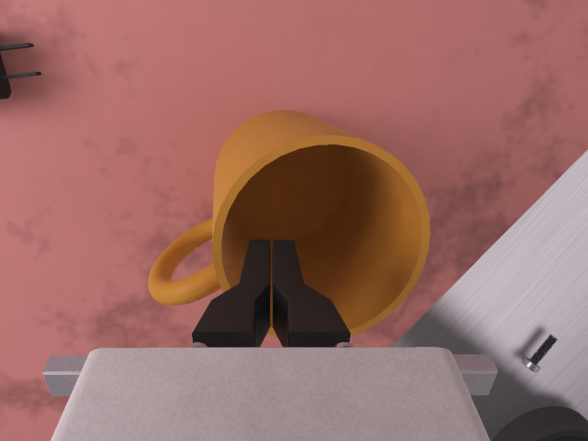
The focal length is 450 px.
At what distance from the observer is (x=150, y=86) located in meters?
0.228

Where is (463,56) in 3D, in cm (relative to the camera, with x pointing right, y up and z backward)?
(9.3, 9.0, -25.0)

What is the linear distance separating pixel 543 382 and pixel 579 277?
0.276 feet

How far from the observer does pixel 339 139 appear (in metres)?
0.146

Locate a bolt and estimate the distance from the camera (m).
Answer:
(540, 354), 0.316 m

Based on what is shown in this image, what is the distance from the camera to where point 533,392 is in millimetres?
336

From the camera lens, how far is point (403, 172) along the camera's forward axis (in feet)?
0.502

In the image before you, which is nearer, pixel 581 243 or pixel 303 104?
pixel 303 104

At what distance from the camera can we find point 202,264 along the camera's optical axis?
263 mm

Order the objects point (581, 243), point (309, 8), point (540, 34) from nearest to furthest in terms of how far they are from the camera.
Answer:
point (309, 8)
point (540, 34)
point (581, 243)

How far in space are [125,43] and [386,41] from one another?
13.4 centimetres

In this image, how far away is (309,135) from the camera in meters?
0.147

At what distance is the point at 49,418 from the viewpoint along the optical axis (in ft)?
0.914

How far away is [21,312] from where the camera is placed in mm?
254

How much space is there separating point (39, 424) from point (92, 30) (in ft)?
0.786

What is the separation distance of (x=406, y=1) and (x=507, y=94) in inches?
3.14

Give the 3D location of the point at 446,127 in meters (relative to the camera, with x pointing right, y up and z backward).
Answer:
(0.087, 0.054, -0.261)

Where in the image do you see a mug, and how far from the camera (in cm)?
(313, 205), 25.8 cm
